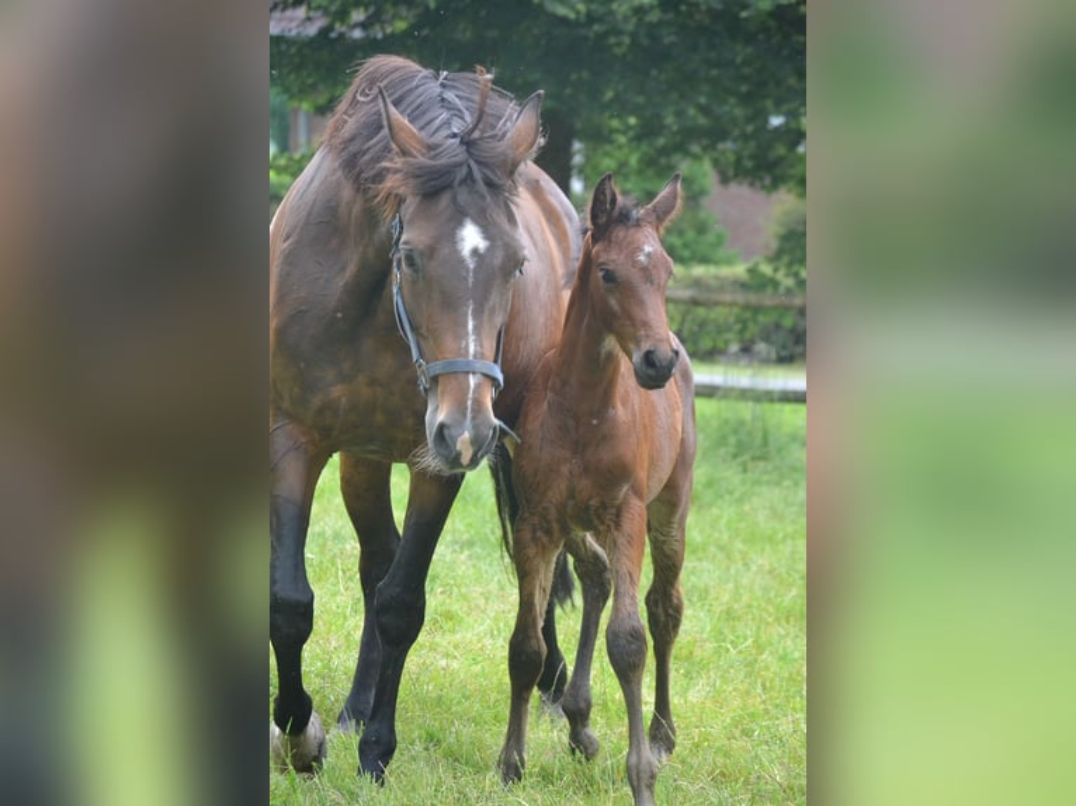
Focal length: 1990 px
Width-wise, the adult bay horse at pixel (349, 365) comes in at 0.66 m.
The width across the black leather halter works out to 0.21 m.
